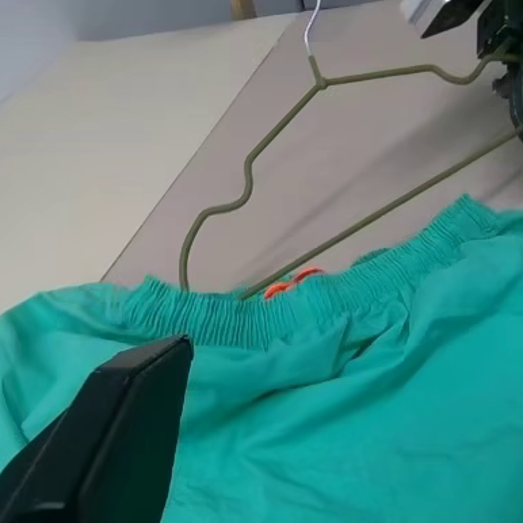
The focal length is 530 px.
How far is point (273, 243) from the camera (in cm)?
36.1
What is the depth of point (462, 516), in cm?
21.1
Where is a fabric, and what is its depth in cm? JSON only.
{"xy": [375, 476], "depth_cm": 23.2}
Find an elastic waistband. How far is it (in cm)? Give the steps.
Position in the image: (156, 309)
Edges: (134, 331), (460, 246)
Size in pixels = sqrt((460 - 134)**2 + (331 - 246)**2) = 337 px
Physical size ~ 18.8 cm
Distance = focal length * physical size / size in pixels = 530 * 18.8 / 337 = 29.6 cm
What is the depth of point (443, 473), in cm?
22.6
